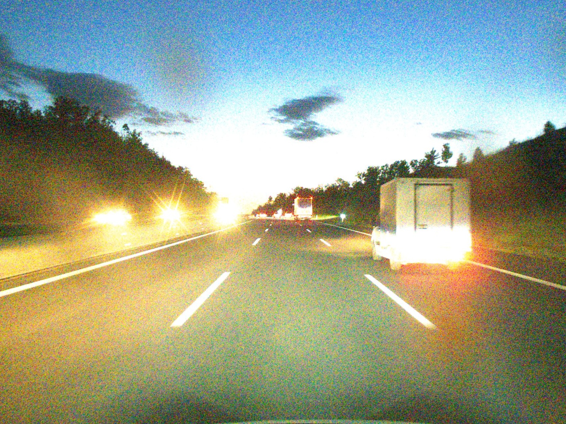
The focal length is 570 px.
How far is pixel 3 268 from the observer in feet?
42.3

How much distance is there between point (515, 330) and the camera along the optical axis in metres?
7.38

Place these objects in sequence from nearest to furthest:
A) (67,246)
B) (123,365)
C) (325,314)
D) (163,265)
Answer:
(123,365) < (325,314) < (163,265) < (67,246)

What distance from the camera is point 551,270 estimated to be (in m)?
14.9

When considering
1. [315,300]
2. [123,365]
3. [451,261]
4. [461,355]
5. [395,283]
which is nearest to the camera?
[123,365]

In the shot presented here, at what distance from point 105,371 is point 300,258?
13.3m

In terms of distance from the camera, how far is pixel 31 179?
68000 mm

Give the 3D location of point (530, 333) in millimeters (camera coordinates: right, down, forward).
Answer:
(3177, 1490, 7232)

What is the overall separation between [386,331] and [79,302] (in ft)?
16.6

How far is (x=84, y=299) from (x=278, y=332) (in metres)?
4.34

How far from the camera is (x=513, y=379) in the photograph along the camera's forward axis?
205 inches

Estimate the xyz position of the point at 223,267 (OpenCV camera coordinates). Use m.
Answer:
(-1.57, 1.41, 15.22)

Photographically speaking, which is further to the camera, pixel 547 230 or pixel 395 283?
pixel 547 230

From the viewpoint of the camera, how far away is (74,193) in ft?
266

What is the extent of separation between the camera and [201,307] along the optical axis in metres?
9.05

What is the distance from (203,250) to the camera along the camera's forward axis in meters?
21.8

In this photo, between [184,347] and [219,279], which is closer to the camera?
[184,347]

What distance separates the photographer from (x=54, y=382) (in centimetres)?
510

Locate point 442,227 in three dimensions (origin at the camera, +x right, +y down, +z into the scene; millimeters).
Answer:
(3768, 349, 13389)

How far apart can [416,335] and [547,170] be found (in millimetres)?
38367

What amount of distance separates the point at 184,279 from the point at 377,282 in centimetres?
430

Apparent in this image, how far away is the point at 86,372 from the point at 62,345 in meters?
1.22

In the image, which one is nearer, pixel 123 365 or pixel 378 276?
pixel 123 365
